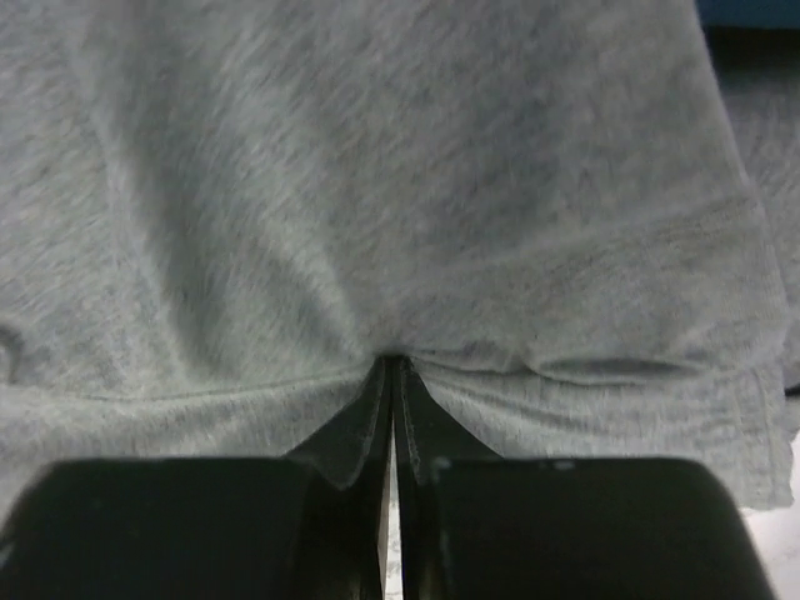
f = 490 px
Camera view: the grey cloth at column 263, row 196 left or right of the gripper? left
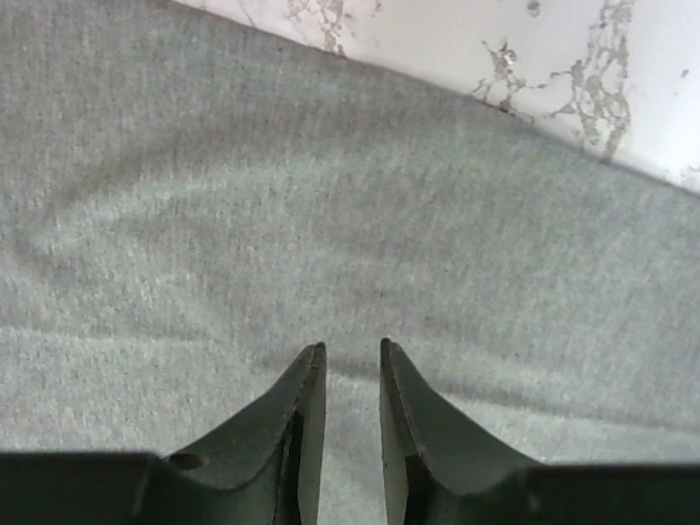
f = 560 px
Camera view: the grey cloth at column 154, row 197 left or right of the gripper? left
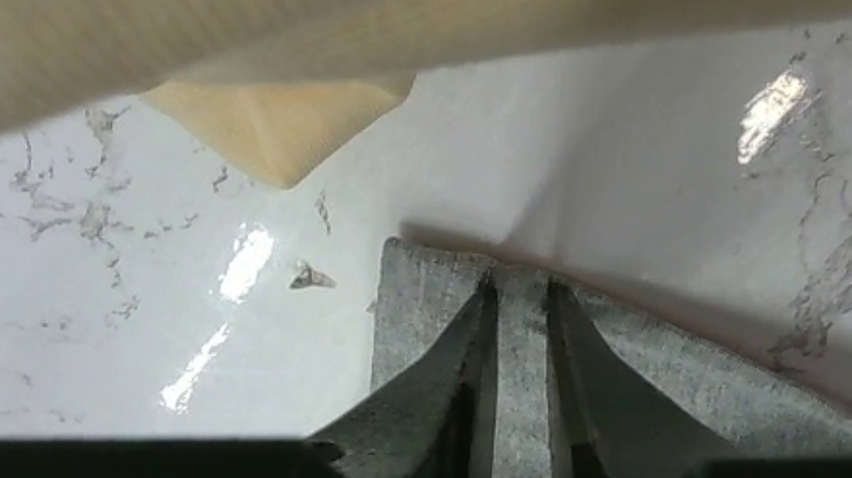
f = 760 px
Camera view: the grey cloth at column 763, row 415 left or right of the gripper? right
